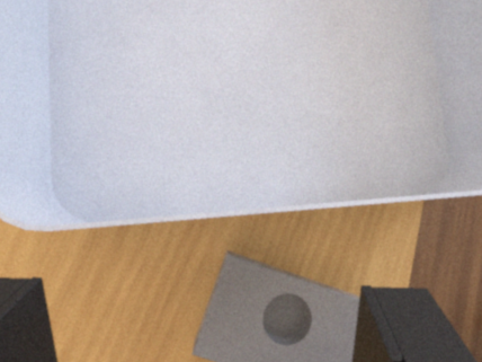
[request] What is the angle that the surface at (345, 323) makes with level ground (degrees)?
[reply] ~0 degrees
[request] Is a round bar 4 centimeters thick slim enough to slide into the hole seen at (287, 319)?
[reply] no
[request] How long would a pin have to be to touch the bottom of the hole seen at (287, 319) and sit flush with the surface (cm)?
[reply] ~1 centimeter
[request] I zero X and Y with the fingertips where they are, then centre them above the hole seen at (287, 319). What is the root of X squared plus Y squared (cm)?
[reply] ~4 centimeters
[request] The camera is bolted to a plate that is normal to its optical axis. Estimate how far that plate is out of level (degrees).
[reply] ~6 degrees
